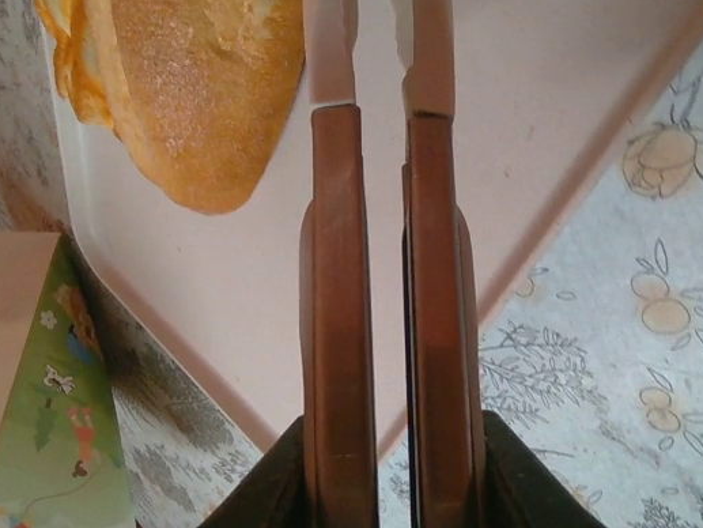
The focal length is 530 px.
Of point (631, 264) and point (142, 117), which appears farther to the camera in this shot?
point (142, 117)

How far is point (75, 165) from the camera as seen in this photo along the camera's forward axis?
1.133ft

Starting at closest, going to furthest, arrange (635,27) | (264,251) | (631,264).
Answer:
(635,27)
(631,264)
(264,251)

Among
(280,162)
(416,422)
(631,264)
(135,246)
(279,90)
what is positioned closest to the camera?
(416,422)

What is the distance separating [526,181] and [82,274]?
41.7cm

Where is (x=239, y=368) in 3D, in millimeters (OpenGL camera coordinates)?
(-68, -64, -330)

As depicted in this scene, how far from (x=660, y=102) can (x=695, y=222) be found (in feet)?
0.10

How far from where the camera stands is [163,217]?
309 mm

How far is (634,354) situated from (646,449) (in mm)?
36

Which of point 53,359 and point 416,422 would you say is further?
point 53,359

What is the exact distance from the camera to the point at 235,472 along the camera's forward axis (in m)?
0.43

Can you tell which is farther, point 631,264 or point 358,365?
point 631,264

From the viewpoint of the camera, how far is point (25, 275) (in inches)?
16.28

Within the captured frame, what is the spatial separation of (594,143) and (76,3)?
8.36 inches

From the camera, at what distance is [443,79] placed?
81 mm

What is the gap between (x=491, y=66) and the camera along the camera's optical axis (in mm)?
141

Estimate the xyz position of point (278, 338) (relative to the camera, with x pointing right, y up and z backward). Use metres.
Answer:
(-0.038, -0.039, -0.283)

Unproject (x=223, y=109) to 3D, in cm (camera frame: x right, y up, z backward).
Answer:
(-4.4, 5.3, -18.4)

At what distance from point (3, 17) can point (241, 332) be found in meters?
0.25

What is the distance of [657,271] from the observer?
137mm

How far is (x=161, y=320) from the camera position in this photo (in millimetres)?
374

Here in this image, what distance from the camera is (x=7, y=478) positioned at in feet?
1.09
